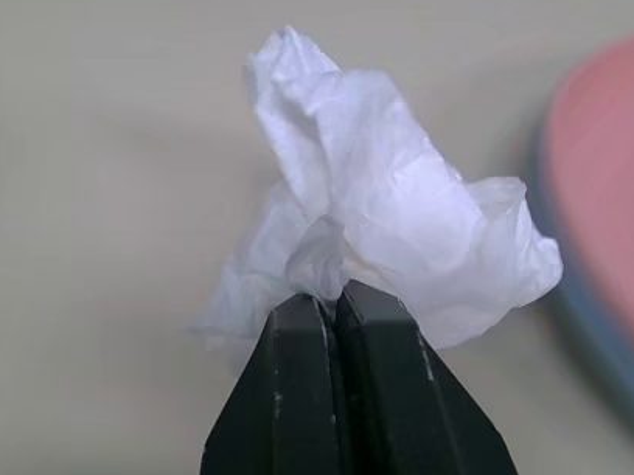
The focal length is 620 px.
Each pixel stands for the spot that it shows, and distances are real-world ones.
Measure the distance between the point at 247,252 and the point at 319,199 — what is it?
0.016 m

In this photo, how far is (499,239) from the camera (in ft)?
0.369

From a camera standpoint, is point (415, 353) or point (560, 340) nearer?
point (415, 353)

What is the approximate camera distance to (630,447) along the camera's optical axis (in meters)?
0.138

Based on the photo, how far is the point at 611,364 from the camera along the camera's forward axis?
0.145 metres

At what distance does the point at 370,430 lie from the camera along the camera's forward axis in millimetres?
63

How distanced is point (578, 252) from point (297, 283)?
0.284 feet

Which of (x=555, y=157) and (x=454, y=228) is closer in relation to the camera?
(x=454, y=228)

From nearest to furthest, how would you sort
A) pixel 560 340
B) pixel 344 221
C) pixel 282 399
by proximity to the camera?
1. pixel 282 399
2. pixel 344 221
3. pixel 560 340

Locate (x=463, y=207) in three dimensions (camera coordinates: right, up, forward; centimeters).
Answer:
(2.6, 0.5, 11.0)

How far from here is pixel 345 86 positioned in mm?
102

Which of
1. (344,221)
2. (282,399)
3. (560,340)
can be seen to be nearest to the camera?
(282,399)

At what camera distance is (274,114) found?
0.335ft

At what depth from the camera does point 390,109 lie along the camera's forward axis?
102mm

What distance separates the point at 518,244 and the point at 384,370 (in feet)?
0.185

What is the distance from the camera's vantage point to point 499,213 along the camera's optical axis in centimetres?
12.0

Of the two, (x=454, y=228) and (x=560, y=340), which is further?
(x=560, y=340)

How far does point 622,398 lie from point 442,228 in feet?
0.247

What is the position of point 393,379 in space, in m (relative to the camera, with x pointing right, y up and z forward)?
(0.008, -0.015, 0.067)

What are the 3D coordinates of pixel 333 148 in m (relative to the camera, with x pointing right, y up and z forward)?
(0.003, 0.014, 0.098)

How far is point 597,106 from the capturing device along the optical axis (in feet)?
0.654

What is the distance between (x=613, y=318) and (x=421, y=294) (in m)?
0.060

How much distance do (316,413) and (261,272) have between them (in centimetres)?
4.4
